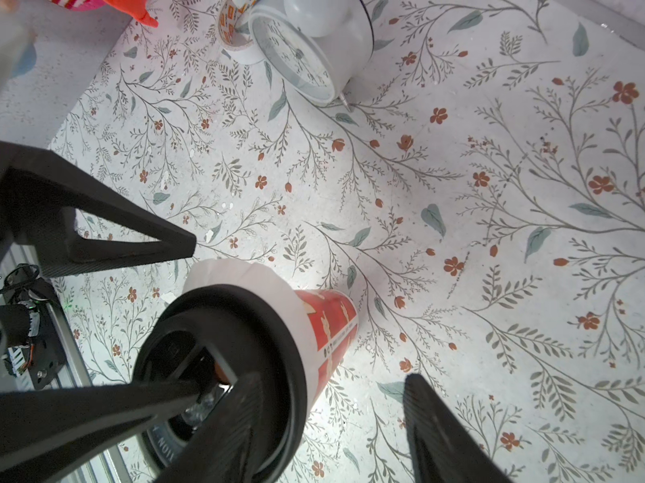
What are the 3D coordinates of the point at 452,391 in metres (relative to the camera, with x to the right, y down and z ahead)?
(0.120, 0.128, 0.247)

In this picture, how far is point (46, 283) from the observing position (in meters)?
0.473

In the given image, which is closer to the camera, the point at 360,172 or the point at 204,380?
the point at 204,380

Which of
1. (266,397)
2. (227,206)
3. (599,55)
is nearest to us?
(266,397)

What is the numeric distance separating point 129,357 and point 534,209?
52.1cm

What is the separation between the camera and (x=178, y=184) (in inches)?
15.41

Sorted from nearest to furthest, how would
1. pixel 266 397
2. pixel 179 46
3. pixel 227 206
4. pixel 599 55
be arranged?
pixel 266 397
pixel 599 55
pixel 227 206
pixel 179 46

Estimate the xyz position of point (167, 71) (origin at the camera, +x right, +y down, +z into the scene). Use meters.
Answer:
(-0.238, -0.245, 0.421)

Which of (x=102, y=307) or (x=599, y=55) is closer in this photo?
(x=599, y=55)

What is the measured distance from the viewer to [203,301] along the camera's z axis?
0.129 m

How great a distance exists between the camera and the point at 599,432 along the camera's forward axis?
0.683 feet

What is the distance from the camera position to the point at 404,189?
27.8 centimetres

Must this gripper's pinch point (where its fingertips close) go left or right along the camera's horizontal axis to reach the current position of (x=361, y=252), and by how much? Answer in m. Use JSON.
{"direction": "right", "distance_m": 0.039}

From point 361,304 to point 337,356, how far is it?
0.315ft

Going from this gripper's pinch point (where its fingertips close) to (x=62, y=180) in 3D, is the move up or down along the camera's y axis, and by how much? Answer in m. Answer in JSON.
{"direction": "up", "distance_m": 0.074}

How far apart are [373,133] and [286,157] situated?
107 millimetres

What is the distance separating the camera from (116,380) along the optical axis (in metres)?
0.400

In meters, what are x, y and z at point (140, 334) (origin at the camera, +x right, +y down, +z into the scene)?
(-0.256, 0.122, 0.391)

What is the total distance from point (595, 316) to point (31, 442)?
1.084 ft

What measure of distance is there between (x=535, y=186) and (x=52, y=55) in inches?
29.76

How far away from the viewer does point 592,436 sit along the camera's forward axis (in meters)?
0.209

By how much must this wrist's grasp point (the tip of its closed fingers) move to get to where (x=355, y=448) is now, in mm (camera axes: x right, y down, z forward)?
(29, 144, 177)

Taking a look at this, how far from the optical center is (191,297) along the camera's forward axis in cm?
13.0

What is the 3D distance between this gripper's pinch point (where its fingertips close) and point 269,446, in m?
0.047

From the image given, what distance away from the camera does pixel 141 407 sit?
9.2 cm

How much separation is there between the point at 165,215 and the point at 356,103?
30.0 centimetres

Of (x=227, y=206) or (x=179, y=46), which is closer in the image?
(x=227, y=206)
